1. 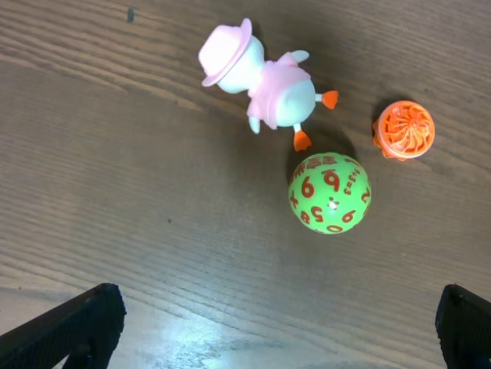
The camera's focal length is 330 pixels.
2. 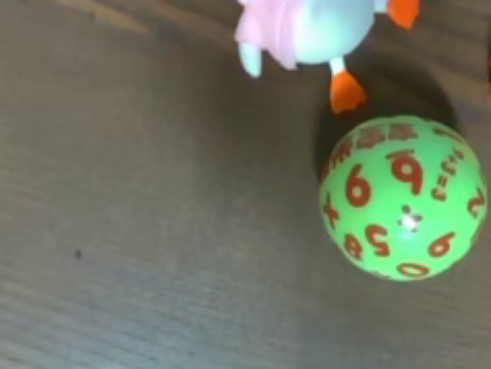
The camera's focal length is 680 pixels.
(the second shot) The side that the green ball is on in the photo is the right.
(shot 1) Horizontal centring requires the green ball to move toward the left.
